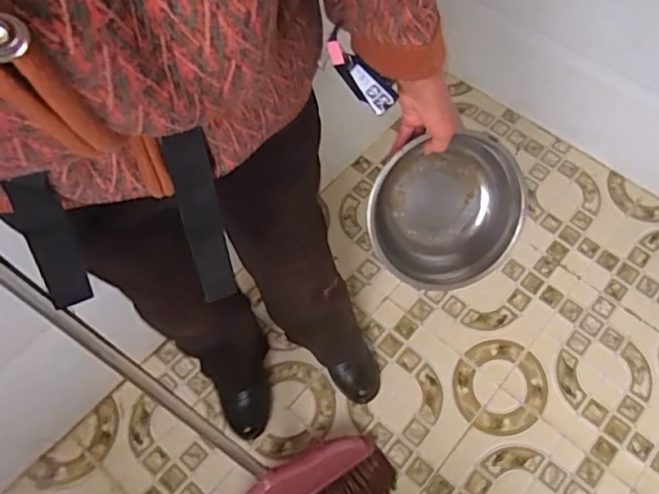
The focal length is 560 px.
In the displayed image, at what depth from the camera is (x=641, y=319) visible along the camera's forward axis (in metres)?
1.086

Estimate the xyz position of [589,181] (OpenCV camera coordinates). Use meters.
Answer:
(0.617, -0.155, 1.248)

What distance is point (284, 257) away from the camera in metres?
0.707

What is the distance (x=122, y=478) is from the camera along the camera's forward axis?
3.668 ft

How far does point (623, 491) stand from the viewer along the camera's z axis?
0.957 metres

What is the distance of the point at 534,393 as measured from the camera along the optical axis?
1.058 meters

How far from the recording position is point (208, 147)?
459mm

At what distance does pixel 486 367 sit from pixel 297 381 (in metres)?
0.377

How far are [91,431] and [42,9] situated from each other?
3.621 ft

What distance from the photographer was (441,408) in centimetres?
107.7

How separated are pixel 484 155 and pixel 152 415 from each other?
2.733ft

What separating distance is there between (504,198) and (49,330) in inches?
28.63

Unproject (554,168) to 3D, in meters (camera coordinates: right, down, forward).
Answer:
(0.545, -0.189, 1.280)

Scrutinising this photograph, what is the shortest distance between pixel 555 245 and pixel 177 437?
2.828 feet

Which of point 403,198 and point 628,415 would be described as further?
point 628,415

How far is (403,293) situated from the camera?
120.0 centimetres

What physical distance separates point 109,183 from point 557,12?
3.360ft

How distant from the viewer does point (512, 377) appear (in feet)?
3.547

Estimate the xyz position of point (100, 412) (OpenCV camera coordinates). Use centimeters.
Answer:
(-42.1, 31.6, 117.9)
